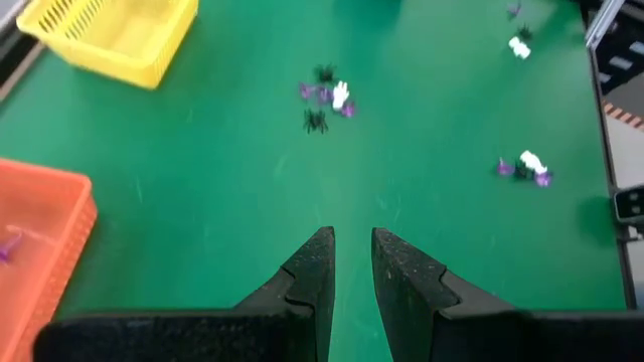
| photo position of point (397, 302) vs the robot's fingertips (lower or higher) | Lower |
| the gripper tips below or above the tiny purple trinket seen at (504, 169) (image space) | Below |
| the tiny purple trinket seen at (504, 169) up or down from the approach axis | Down |
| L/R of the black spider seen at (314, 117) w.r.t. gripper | Left |
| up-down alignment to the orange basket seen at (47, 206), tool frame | 0.059 meters down |
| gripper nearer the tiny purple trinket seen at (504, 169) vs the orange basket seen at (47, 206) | The orange basket |
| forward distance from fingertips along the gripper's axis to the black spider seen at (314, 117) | 0.290 meters |
